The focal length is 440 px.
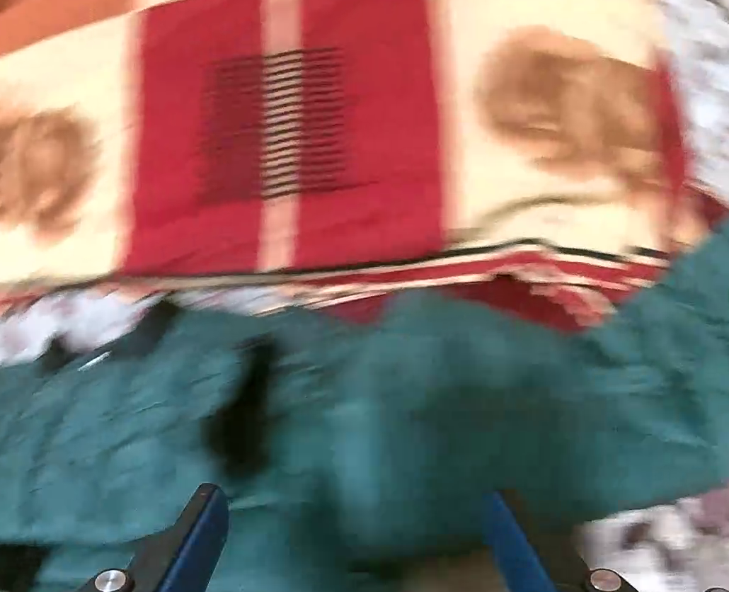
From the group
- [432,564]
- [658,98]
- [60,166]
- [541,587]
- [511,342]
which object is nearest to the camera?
[541,587]

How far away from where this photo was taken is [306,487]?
18.5 cm

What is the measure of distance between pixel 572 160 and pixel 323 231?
0.21 meters

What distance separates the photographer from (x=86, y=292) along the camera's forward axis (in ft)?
1.18

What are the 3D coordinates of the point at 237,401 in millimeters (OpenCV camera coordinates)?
(-73, 59, 236)

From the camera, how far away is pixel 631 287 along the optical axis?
29.6 cm

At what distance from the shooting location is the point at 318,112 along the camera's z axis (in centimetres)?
34.1

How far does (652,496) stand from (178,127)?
42.3 centimetres

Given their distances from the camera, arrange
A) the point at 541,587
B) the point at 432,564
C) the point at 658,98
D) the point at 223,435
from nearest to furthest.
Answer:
the point at 541,587, the point at 432,564, the point at 223,435, the point at 658,98

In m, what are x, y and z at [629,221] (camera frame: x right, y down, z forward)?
(0.216, -0.071, 0.311)

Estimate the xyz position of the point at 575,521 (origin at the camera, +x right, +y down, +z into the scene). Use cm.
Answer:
(9.5, 9.5, 15.8)

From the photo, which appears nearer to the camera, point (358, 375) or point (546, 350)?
point (358, 375)

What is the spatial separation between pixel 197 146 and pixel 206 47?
0.10 meters

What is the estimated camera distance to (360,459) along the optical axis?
177 millimetres

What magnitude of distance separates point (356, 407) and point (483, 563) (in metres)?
0.10

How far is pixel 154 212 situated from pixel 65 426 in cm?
19.6

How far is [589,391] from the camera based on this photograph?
213 mm

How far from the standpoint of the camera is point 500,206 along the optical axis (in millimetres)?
336

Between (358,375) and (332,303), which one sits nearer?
(358,375)

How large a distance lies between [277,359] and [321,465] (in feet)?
0.34

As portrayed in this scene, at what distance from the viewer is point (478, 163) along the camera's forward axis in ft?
1.10

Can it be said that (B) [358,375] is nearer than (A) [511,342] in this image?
Yes

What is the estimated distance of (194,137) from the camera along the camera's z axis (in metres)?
0.34
